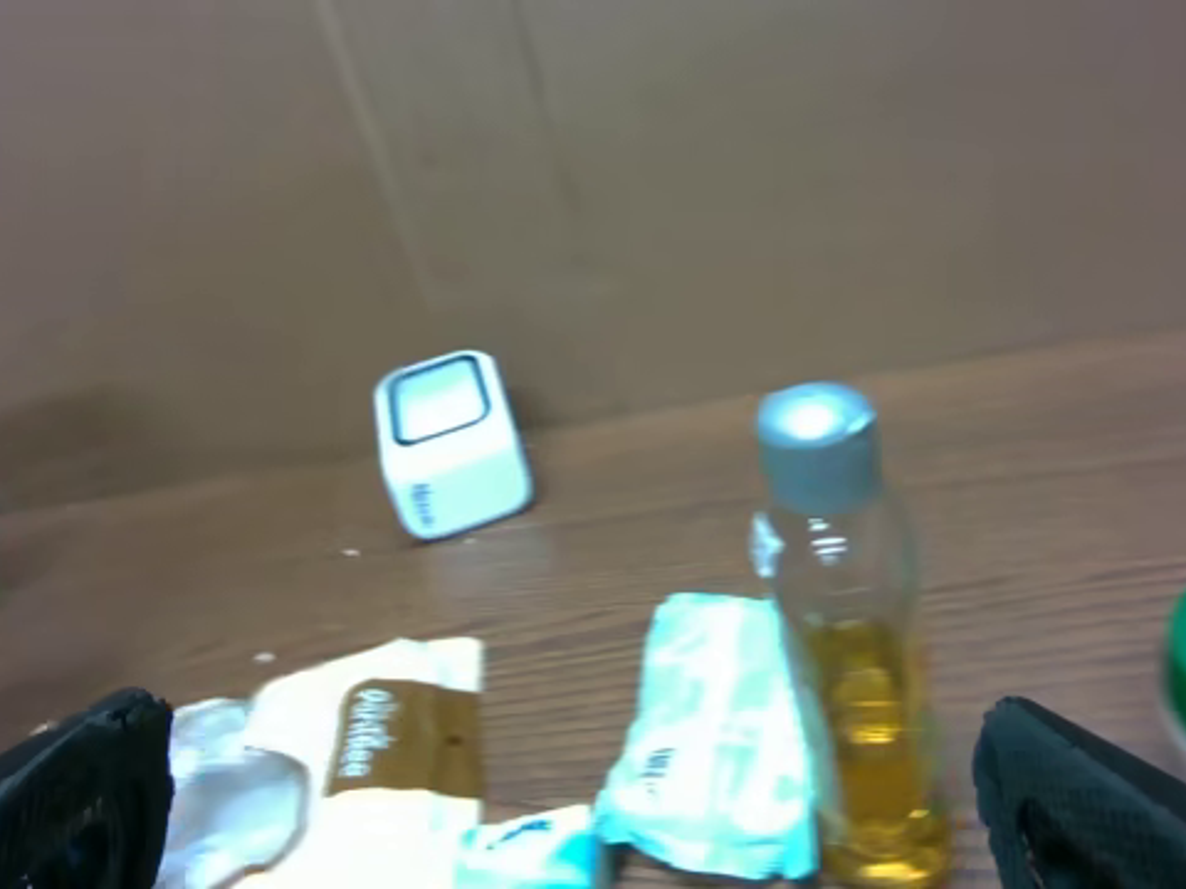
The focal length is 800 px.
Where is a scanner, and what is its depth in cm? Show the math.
Position in the image: (450, 445)
Edges: (382, 466), (514, 424)
Span in the image = √((514 − 382)² + (466 − 424)²) = 139 px
True span ≈ 9.3 cm
Distance from the camera = focal length × true span / span in the image = 800 × 9.3 / 139 = 53.5 cm
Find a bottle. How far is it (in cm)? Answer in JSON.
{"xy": [836, 643], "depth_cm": 21.6}
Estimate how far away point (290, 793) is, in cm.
33.5
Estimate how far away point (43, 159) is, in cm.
67.7
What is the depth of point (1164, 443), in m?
0.423
